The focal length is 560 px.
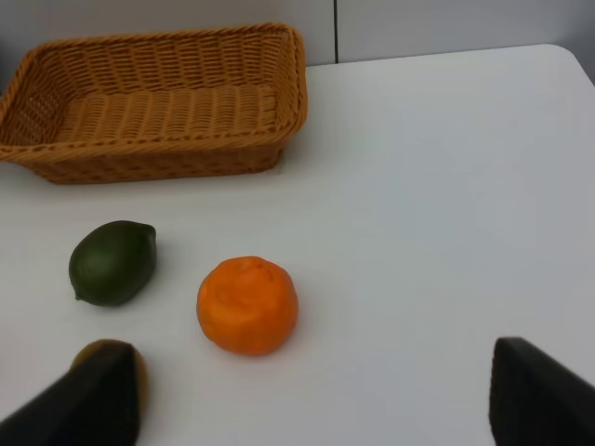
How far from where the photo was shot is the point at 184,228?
51.7 cm

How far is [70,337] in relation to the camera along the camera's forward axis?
444 millimetres

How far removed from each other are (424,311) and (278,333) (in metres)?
0.122

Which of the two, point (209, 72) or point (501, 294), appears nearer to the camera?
point (501, 294)

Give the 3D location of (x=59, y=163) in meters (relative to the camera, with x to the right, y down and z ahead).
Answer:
(-0.220, -0.055, 0.523)

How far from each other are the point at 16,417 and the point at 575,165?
557mm

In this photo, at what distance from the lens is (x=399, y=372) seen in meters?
0.407

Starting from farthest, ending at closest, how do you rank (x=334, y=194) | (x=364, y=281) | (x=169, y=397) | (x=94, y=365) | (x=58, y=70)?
1. (x=58, y=70)
2. (x=334, y=194)
3. (x=364, y=281)
4. (x=169, y=397)
5. (x=94, y=365)

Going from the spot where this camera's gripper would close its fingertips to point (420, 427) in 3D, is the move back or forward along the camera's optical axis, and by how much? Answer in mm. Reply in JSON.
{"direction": "forward", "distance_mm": 259}

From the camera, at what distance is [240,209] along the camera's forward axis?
53.0 cm

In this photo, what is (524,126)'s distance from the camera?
23.18 inches

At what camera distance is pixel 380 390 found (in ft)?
1.306

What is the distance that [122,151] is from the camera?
0.498 m

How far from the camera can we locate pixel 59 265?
1.625ft

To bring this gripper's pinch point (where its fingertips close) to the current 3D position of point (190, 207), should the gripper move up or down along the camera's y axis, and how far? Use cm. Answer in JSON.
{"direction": "up", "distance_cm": 4.5}

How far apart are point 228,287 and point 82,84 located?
40.1 centimetres

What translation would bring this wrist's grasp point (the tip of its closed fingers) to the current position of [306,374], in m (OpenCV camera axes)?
(0.002, 0.079, 0.290)

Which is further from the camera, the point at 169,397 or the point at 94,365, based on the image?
the point at 169,397

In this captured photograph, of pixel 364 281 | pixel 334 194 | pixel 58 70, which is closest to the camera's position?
pixel 364 281

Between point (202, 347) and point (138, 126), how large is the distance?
308mm

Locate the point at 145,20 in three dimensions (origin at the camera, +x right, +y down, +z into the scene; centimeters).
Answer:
(-17.5, -23.1, 65.1)

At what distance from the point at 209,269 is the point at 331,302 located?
10.8 cm

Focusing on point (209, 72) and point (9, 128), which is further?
point (209, 72)

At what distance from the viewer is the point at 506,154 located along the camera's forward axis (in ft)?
1.840

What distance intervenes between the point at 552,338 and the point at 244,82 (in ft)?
1.457

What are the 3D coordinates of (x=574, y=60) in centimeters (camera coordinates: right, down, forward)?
(32.0, -19.0, 66.6)

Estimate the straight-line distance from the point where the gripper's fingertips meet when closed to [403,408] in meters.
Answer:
0.293
